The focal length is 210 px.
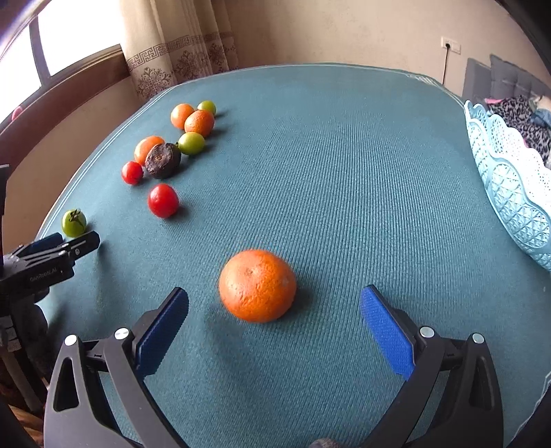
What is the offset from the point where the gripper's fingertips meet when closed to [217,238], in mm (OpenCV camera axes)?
(-42, -28, 21)

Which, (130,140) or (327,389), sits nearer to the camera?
(327,389)

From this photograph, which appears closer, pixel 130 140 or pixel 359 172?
pixel 359 172

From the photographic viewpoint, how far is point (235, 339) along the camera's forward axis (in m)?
0.11

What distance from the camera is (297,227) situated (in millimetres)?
146

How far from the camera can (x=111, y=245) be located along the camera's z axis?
16.1 cm

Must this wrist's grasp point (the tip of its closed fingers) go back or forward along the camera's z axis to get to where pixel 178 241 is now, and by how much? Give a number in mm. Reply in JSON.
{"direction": "forward", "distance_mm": 25}

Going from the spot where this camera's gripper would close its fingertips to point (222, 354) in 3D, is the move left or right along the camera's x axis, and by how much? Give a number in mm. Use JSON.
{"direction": "left", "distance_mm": 31}

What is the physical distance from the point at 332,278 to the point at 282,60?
5.085 ft

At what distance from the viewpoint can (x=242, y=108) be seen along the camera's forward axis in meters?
0.28

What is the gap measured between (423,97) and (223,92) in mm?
382

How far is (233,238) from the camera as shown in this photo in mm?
148

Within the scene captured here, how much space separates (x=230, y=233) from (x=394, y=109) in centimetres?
28.3

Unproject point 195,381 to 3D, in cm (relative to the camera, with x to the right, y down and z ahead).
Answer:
(-4.6, 9.0, 9.4)

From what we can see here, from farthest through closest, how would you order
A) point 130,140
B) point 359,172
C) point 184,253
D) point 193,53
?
point 193,53
point 130,140
point 359,172
point 184,253

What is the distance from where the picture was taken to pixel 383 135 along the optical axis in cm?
19.7

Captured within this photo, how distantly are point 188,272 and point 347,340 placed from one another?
11.1 centimetres

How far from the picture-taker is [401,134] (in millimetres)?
195

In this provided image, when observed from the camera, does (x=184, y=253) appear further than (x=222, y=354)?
Yes

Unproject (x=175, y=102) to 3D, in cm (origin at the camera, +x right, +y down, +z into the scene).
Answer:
(-20.9, -26.7, 36.0)

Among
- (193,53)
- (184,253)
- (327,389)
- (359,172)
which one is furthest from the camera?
(193,53)

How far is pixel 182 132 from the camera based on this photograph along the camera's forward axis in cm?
26.0

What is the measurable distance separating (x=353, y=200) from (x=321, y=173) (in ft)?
0.13

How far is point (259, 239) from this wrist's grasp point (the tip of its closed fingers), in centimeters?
3.4

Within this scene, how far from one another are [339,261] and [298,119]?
0.616 ft

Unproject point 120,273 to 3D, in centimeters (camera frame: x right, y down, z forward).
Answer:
(-13.0, 3.9, 14.2)

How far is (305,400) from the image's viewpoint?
8.3 centimetres
